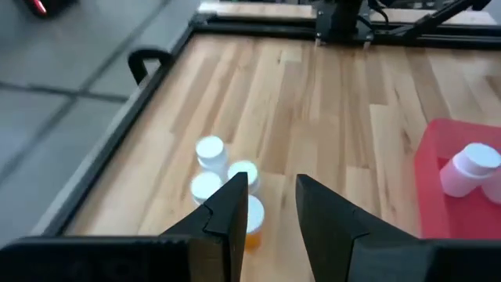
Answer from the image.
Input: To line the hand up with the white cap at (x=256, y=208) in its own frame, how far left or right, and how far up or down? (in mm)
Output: left by 6 / down by 106
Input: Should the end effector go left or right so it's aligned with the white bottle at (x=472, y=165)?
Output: right
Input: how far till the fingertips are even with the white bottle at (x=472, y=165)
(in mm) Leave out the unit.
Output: 175
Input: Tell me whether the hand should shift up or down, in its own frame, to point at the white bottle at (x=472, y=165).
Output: down
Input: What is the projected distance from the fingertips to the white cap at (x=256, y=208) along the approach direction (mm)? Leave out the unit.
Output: 139
